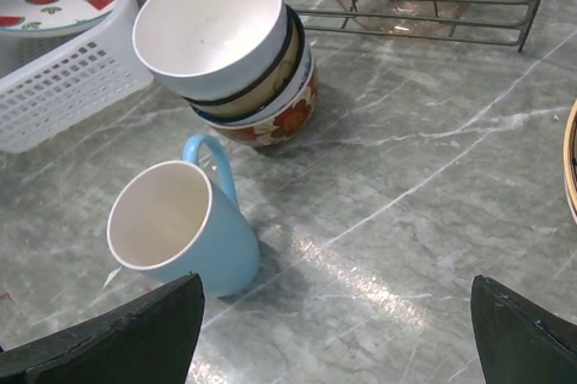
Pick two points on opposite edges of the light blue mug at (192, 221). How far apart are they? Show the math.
Real span ≈ 9.0 cm
Edge pixels: (112, 251), (237, 206)
Span in the image = √((237 - 112)² + (251 - 206)²) = 133 px
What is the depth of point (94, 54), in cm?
45.3
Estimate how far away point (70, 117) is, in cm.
52.4
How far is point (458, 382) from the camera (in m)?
0.326
